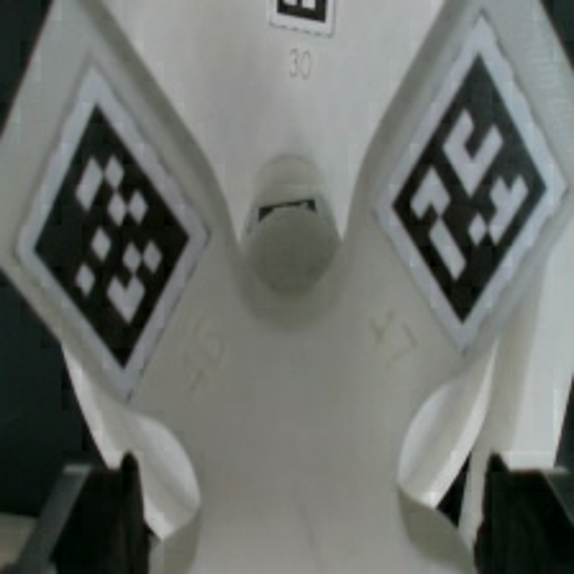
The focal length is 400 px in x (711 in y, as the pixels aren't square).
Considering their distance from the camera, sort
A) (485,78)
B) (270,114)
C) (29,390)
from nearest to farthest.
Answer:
(485,78) → (270,114) → (29,390)

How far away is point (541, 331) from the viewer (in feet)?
0.558

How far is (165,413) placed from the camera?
0.263 feet

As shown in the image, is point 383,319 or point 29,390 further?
point 29,390

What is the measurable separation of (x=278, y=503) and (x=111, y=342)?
0.038 m

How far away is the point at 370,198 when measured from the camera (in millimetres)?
73

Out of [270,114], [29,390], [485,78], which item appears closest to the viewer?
[485,78]

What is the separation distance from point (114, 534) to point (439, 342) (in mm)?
63

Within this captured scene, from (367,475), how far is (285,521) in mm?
18

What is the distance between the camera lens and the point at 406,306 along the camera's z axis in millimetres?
77

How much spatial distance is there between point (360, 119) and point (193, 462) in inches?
4.86

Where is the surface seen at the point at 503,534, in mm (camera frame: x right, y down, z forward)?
(40, 27, 77)

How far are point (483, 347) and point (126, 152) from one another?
0.069 meters

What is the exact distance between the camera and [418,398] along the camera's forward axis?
8.1 centimetres

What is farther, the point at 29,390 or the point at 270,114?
the point at 29,390

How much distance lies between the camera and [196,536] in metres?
0.087

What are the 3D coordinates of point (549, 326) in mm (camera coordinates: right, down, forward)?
(108, 10, 170)

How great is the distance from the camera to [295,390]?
80 mm

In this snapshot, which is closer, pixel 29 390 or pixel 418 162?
pixel 418 162

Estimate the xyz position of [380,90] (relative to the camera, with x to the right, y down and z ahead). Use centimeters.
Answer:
(3.9, -4.6, 17.5)

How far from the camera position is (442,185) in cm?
7.3

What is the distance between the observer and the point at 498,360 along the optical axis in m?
0.187

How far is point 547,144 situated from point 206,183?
2.40 inches
